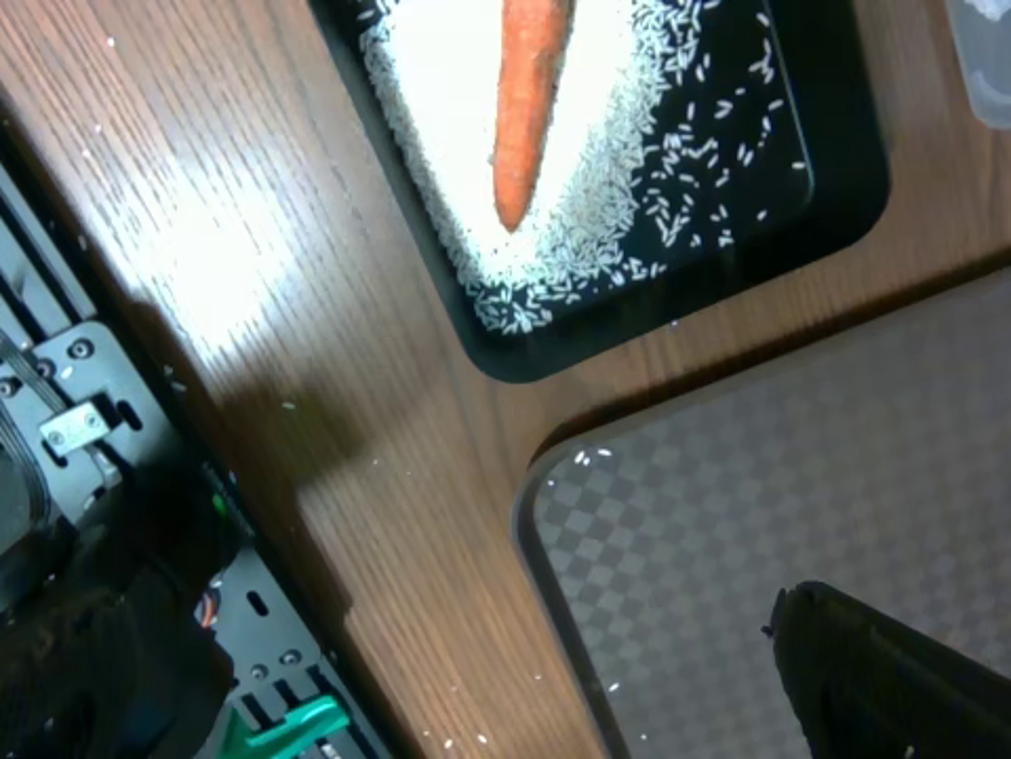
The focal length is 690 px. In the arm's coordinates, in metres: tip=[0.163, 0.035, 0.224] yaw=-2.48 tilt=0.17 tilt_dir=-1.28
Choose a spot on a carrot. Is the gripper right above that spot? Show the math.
Carrot: at (538, 45)
Going straight down, the gripper lands at: (419, 302)
Error right in the picture ≈ 0.046 m
Error up in the picture ≈ 0.108 m
Picture right, in the arm's axes = (cos(yaw), sin(yaw)) = (cos(-2.48), sin(-2.48)) = (-0.789, -0.614)
Picture up, in the arm's axes = (-sin(yaw), cos(yaw)) = (0.614, -0.789)
Move = error right × picture right + error up × picture up = 0.046 × (-0.789, -0.614) + 0.108 × (0.614, -0.789) = (0.030, -0.113) m
Goal = tip + move = (0.163, 0.035) + (0.030, -0.113) = (0.193, -0.078) m
Length of the move = √(0.030² + (-0.113)²) = 0.117 m
Lined up (within 0.02 m)? 0.117 ≥ 0.02, so no
